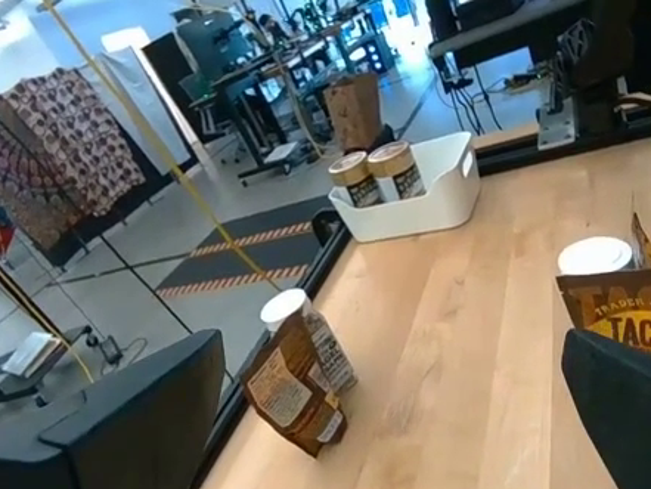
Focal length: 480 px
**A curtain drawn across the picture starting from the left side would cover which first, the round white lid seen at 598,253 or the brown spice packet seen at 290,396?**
the brown spice packet

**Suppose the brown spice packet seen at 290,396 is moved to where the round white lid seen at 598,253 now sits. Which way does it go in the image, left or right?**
right

